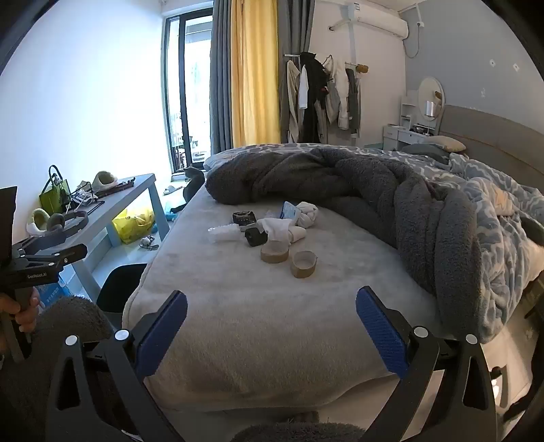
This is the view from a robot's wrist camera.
I'd like the distance from the camera to the surface at (284, 168). No need to be exact.
around 22 inches
Along the viewing direction, how far away is the surface at (186, 153)? No need to be exact.
around 93 inches
What is the depth value of the surface at (342, 294)? No need to be exact.
around 12 inches
Find the depth of the surface at (346, 358). No need to be exact.
around 9 inches
Work out how much farther the surface at (219, 83) lies from the camera than the surface at (285, 281) does. No need to be exact.
around 53 inches
Where along the depth axis is the surface at (326, 208), counting from the camera? No need to be exact.
around 24 inches
